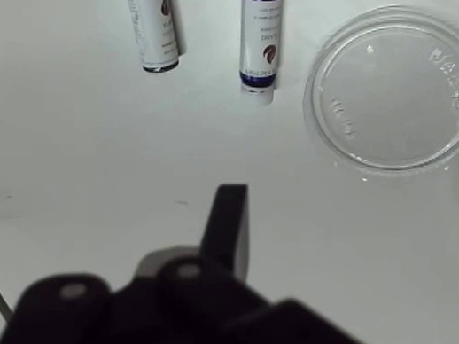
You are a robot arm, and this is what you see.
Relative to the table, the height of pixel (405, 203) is 0.0 in.
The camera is 15.4 in above the table.
